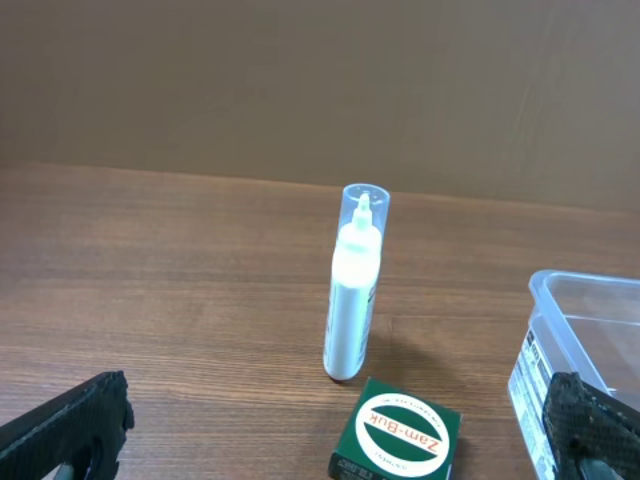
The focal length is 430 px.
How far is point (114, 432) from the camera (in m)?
0.089
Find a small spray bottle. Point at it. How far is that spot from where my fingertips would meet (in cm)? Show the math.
Where the fingertips would meet: pixel (335, 394), depth ≈ 9.5 cm
Small spray bottle: pixel (355, 254), depth ≈ 27.2 cm
Ahead = object depth - fingertip depth = 27.2 - 9.5 = 17.7 cm
Right of the fingertips ≈ 1.1 cm
Down from the fingertips ≈ -2.6 cm
Distance = sqrt(ahead^2 + right^2 + down^2) = sqrt(17.7^2 + 1.1^2 + (-2.6)^2) = 17.9 cm
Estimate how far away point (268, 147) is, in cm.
60.3
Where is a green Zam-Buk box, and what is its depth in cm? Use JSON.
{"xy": [399, 438], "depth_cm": 25.4}
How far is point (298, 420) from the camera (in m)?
0.286
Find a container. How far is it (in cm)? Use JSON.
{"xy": [619, 328], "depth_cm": 30.7}
